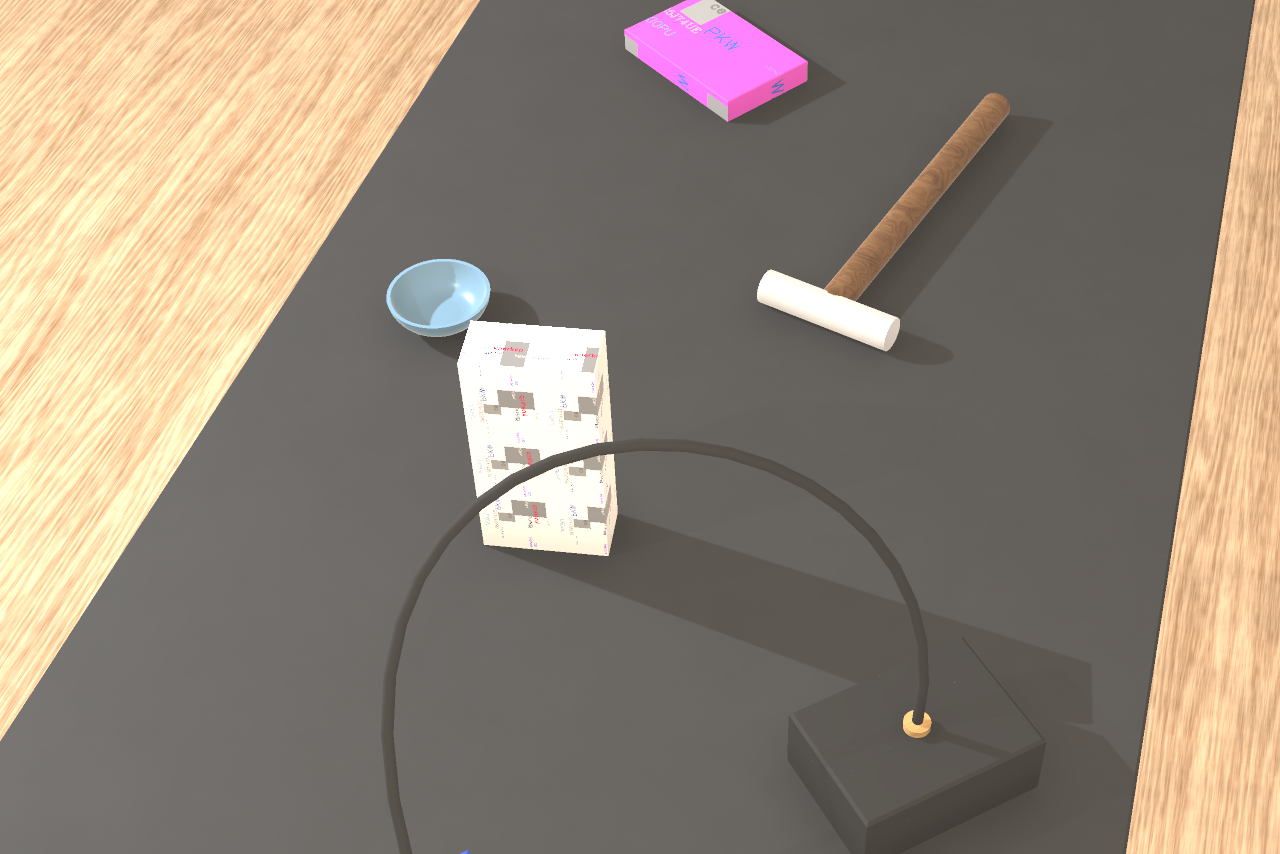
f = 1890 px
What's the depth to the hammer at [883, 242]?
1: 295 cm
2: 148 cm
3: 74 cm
2
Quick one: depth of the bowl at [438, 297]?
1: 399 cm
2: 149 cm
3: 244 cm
2
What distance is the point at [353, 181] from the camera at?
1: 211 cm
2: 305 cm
2
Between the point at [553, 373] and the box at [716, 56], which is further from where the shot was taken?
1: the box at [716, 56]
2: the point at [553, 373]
1
